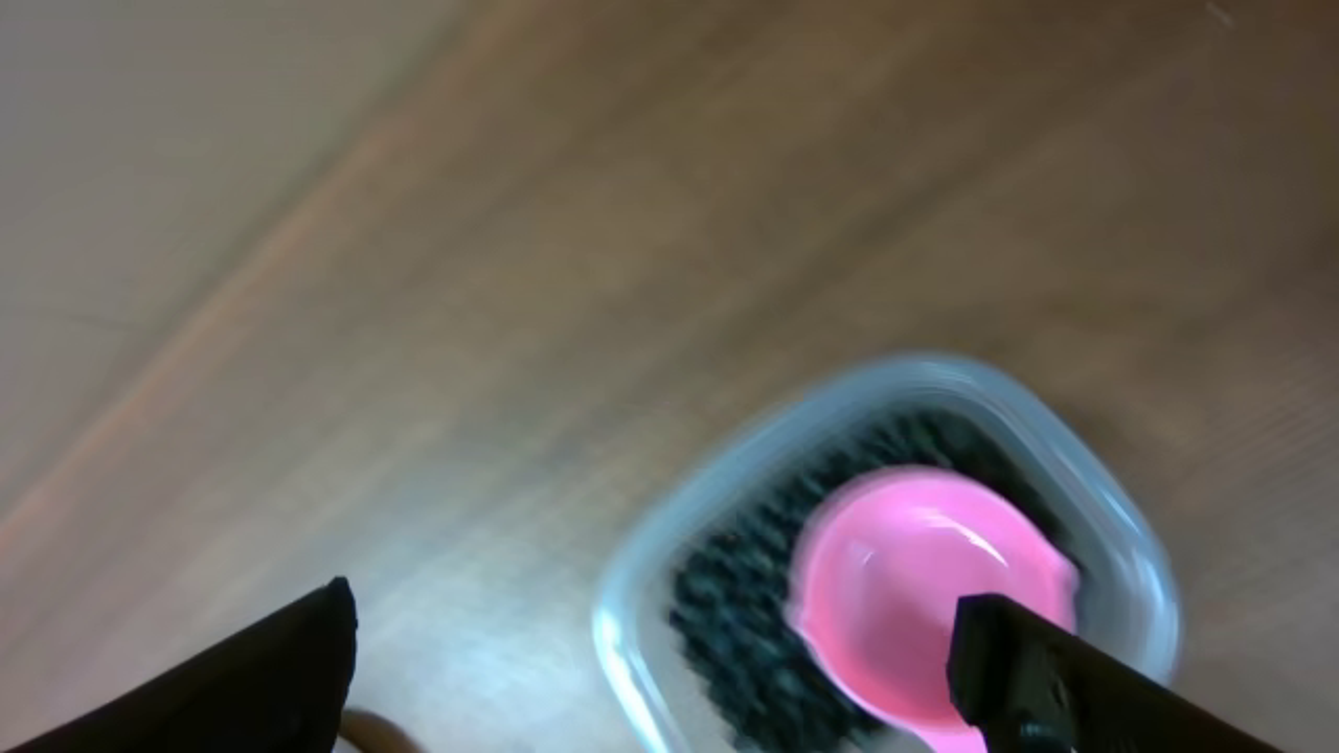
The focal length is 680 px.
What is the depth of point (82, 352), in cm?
41.7
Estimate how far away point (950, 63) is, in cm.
27.7
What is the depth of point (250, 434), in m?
0.40
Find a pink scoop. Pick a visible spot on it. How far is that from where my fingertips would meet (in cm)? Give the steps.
Where the fingertips would meet: at (661, 624), depth ≈ 9.5 cm
Pink scoop: at (913, 542), depth ≈ 22.1 cm
Forward = object depth − fingertip depth = 22.1 − 9.5 = 12.6 cm
Right of the fingertips ≈ 8.2 cm
Down from the fingertips ≈ 2.0 cm
Distance = √(forward² + right² + down²) = √(12.6² + 8.2² + 2.0²) = 15.2 cm
